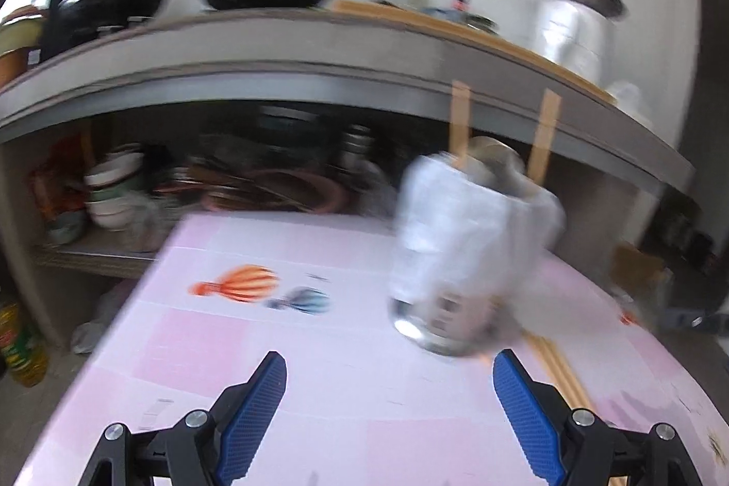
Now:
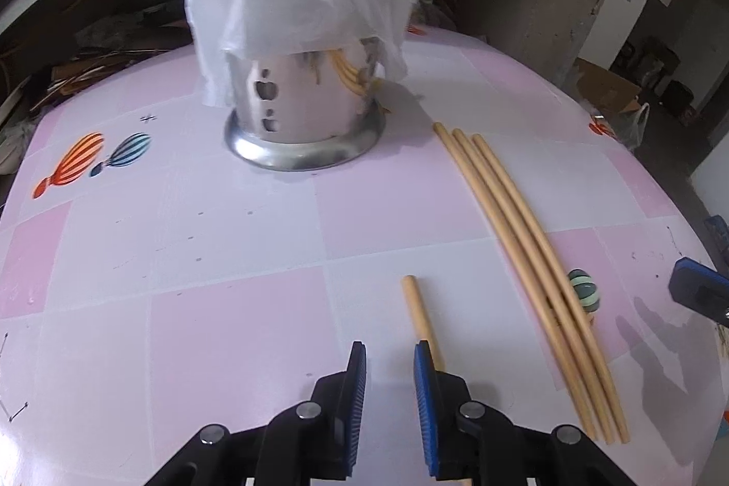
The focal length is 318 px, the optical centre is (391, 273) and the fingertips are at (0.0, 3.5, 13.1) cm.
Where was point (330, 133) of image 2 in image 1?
[470, 335]
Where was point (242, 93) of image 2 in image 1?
[427, 299]
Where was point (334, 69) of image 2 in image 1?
[489, 300]
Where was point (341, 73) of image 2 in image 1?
[491, 302]
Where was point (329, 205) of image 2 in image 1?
[468, 380]
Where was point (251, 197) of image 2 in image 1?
[421, 367]
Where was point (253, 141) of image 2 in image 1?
[418, 328]
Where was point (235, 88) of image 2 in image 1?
[425, 296]
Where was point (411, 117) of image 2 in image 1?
[507, 323]
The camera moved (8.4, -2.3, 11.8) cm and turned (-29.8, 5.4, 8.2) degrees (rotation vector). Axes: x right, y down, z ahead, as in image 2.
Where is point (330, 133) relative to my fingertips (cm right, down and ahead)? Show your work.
Match in image 1: (470, 335)
Lens distortion: too large to triangulate
Depth by eye ≈ 18.1 cm
Right of the camera ≈ -3.8 cm
Down from the camera ≈ -8.7 cm
Offset = (right, down, depth) − fingertips = (-3.8, -8.7, 18.1) − (0.0, 3.5, 13.1) = (-3.8, -12.2, 5.0) cm
Would the fingertips close on that exact spot? no
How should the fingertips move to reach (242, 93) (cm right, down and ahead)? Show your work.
Match in image 1: (427, 299)
Lens distortion: too large to triangulate
Depth by eye ≈ 14.3 cm
Right of the camera ≈ -8.4 cm
Down from the camera ≈ -10.1 cm
Offset = (right, down, depth) − fingertips = (-8.4, -10.1, 14.3) − (0.0, 3.5, 13.1) = (-8.4, -13.6, 1.2) cm
Would the fingertips close on that exact spot? no
